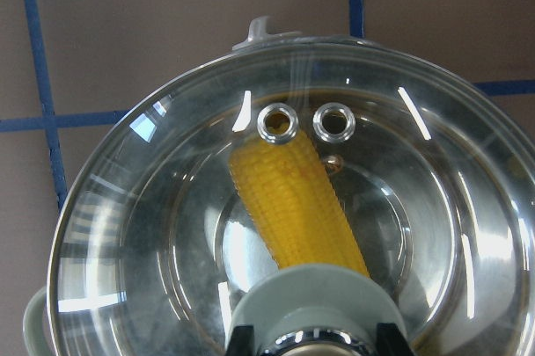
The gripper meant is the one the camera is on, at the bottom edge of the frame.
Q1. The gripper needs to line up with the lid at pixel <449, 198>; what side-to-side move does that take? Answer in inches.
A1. It comes to 3.4in right.

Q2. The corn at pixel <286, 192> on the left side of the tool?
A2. Yes

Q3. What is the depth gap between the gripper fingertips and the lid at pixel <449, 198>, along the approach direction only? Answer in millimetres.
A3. Approx. 89mm.

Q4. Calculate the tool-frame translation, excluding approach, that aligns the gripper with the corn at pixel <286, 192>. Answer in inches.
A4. It's 0.4in left and 2.2in up.

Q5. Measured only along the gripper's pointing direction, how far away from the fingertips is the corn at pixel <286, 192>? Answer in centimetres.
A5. Approx. 6.3cm.

